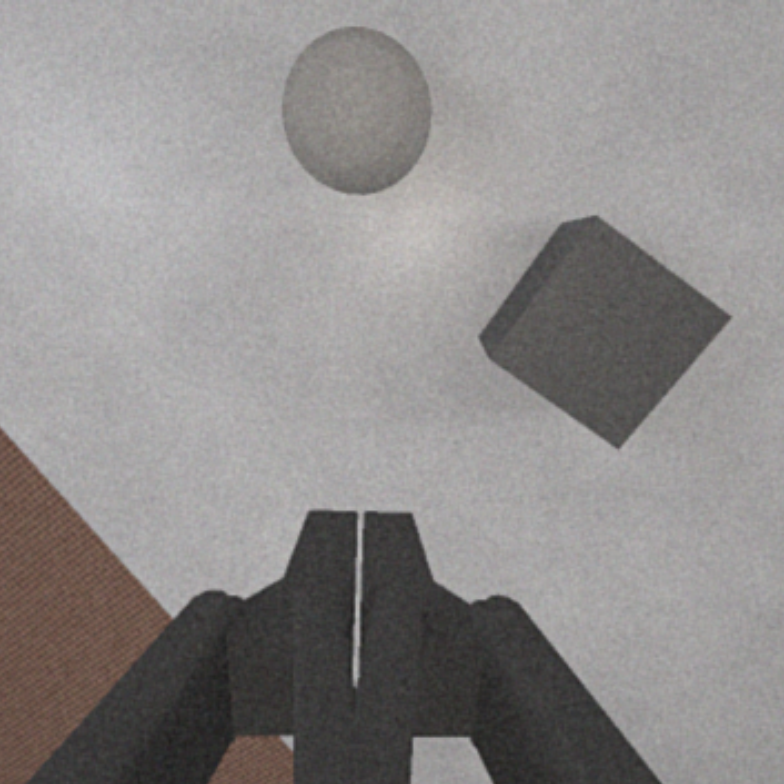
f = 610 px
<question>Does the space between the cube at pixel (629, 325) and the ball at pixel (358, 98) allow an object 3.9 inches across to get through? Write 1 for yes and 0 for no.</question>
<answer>0</answer>
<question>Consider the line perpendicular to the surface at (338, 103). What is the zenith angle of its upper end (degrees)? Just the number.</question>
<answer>7</answer>
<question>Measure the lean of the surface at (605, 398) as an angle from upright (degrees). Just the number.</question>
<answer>90</answer>
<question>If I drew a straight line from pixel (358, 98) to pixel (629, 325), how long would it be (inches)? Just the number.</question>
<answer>4.8</answer>
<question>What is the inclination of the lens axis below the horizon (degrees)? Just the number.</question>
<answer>77</answer>
